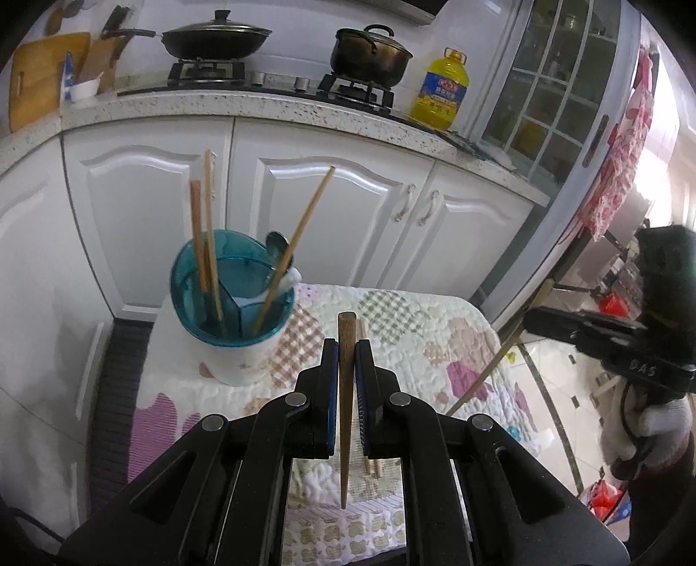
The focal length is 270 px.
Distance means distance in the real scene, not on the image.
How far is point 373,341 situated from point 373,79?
0.659 m

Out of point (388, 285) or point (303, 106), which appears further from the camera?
point (388, 285)

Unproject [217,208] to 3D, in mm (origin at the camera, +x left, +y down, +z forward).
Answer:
(278, -167, 526)

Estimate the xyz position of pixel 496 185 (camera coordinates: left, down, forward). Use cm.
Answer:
(-41.7, -27.2, 61.4)

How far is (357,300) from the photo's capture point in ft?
1.446

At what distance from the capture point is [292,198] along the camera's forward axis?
55.4cm

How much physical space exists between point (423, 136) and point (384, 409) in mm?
547

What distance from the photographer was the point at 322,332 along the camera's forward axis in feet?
1.235

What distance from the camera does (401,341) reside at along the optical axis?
0.405 metres

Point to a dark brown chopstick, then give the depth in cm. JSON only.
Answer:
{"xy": [345, 405], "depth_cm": 11.8}

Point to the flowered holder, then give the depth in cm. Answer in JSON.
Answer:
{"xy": [233, 301], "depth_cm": 24.9}

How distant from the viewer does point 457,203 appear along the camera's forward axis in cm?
64.6

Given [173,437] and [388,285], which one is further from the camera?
[388,285]

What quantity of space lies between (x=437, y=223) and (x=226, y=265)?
0.582 m

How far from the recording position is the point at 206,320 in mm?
257

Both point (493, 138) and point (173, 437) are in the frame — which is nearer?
point (173, 437)

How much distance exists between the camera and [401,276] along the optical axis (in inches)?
31.99

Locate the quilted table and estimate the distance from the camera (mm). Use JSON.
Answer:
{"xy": [435, 344], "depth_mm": 417}

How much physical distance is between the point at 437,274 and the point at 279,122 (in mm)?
655

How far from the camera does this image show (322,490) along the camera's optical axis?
0.220m
